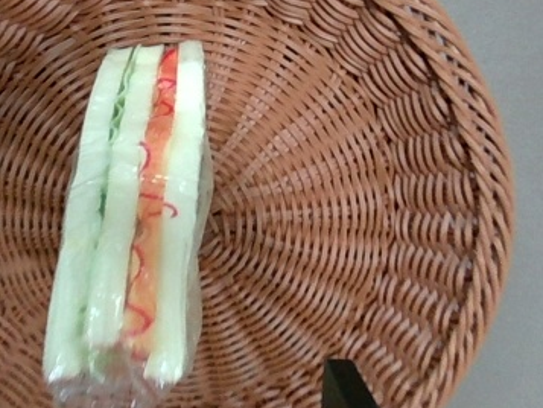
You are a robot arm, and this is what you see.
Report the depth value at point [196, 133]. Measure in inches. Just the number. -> 9
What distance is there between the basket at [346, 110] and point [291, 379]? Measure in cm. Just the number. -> 15
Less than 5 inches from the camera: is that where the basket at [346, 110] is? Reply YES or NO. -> NO
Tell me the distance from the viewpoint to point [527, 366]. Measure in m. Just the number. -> 0.36
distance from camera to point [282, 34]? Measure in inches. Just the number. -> 11
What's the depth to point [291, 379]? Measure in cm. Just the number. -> 33
